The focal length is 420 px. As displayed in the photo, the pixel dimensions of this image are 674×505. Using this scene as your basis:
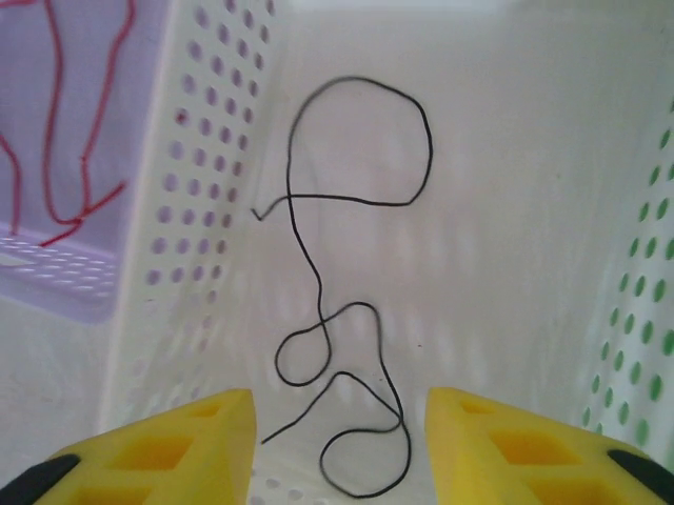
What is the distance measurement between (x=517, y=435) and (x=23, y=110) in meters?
0.389

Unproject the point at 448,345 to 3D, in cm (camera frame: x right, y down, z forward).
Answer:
(6.0, 4.7, 21.3)

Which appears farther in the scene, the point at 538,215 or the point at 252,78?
the point at 252,78

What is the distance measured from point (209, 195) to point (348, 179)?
0.075 metres

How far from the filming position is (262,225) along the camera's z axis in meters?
0.246

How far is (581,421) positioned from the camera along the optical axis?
0.181 meters

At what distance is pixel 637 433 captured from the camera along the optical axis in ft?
0.436

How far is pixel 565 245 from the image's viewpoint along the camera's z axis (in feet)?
0.632

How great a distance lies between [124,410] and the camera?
0.641 ft

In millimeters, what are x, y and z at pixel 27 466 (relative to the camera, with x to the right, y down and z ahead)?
(-242, 169, 326)

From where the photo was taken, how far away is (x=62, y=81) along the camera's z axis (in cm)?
30.1

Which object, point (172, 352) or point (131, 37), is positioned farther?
point (131, 37)

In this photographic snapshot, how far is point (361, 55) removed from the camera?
225 millimetres

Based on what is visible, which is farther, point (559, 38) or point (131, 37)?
point (131, 37)

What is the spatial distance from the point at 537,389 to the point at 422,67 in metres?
0.171

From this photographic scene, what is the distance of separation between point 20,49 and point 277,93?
0.228m

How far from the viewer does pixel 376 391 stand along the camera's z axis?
227 mm

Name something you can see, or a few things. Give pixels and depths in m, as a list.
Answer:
- white basket (199, 159): 0.203 m
